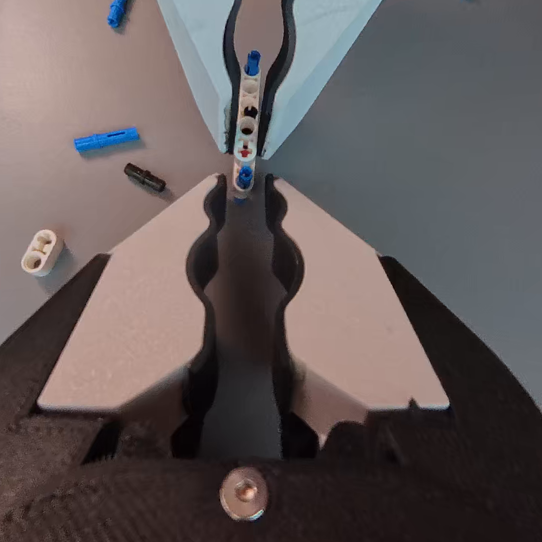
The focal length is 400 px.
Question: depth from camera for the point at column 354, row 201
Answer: 16.6 cm

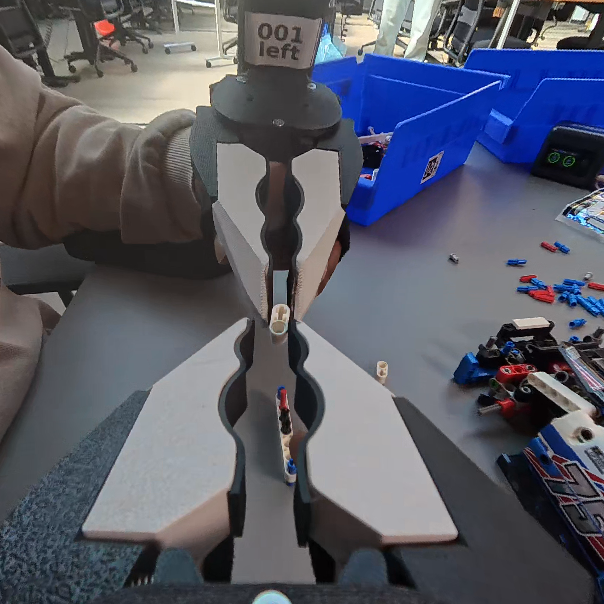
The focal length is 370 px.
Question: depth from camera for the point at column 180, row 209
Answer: 30.8 cm

